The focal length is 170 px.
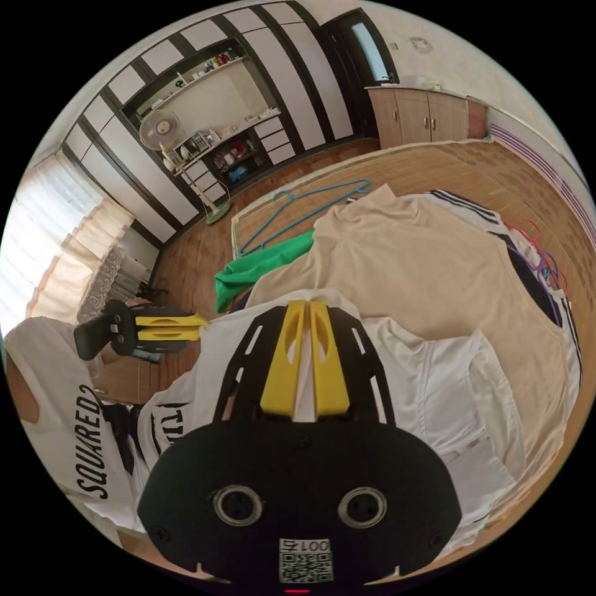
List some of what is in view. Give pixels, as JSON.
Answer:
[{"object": "beige garment", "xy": [422, 267]}, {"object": "green garment", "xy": [261, 270]}, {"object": "shirt", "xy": [434, 385]}, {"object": "woven mat", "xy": [397, 174]}, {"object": "blue hanger", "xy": [310, 198]}]

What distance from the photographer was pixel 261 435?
45mm

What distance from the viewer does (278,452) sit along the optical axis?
0.041 metres

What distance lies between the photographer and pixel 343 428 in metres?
0.047
